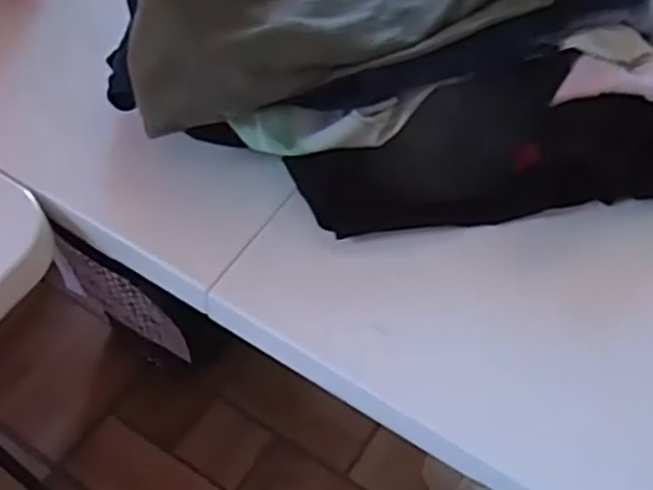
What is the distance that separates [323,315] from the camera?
755mm

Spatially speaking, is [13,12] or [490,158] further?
[13,12]

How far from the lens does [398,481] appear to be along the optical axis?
51.62 inches

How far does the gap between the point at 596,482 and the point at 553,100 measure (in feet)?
1.291

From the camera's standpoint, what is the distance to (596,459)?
2.548ft

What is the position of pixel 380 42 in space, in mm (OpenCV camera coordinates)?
(44, -179, 689)

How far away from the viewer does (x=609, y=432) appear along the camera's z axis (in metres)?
0.779

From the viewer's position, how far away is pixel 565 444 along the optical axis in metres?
0.783

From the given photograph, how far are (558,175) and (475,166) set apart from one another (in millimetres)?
77

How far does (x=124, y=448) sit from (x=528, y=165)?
887 mm

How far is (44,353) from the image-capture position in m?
1.388

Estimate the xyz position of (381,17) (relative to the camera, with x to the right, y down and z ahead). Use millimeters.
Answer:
(45, -204, 702)

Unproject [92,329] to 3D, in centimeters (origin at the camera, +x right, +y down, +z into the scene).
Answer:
(-49.5, 17.8, 144.2)

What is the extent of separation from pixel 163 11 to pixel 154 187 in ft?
0.580

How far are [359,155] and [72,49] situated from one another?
497mm

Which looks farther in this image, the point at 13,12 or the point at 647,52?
the point at 13,12

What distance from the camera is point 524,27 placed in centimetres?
72.2

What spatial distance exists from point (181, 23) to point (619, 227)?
0.481 m

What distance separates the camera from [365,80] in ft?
2.317

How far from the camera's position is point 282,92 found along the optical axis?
677 millimetres
